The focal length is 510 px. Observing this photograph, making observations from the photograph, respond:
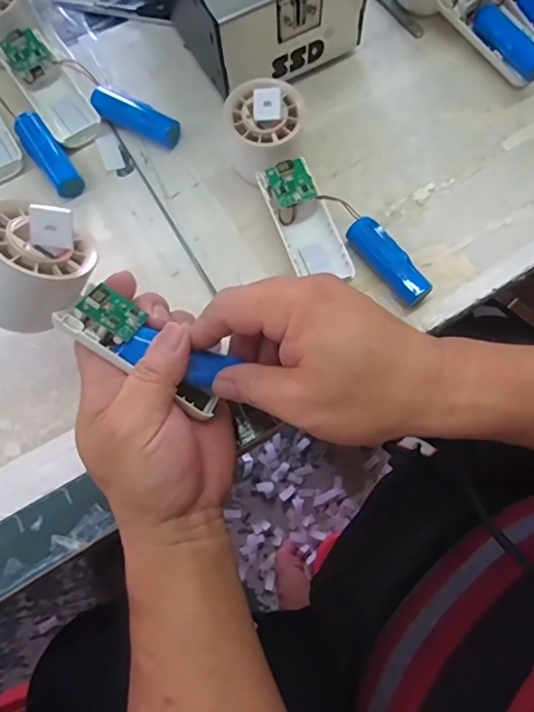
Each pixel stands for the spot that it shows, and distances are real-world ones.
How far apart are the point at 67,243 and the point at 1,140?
19.8 cm

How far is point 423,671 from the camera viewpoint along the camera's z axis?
27.6cm

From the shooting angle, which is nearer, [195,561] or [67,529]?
[195,561]

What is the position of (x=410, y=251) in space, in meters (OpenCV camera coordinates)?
(0.108, -0.078, 0.374)

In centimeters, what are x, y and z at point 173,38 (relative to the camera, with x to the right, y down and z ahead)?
(-7.9, -27.3, 44.1)

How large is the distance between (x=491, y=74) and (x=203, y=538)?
1.387ft

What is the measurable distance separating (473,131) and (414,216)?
9.2cm

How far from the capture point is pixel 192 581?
277 mm

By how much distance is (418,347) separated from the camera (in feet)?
0.803

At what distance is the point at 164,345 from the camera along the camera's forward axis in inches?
11.01

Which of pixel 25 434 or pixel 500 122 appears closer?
pixel 25 434

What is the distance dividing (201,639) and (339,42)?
1.438 ft

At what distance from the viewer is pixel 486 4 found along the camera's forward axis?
1.327 feet

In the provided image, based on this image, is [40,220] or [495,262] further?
[495,262]

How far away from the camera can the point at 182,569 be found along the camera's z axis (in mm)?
278

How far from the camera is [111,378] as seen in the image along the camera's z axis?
0.290 metres

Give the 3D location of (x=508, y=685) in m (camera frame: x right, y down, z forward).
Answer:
(0.120, 0.163, 0.245)

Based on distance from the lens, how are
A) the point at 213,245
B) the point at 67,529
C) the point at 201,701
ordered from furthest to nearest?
the point at 213,245 → the point at 67,529 → the point at 201,701

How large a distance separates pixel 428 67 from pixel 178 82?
21.1 cm

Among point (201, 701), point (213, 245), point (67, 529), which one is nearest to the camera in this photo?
point (201, 701)

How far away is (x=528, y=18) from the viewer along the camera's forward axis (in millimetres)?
402

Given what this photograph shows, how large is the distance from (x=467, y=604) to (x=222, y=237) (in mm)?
293

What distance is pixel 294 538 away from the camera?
987 mm
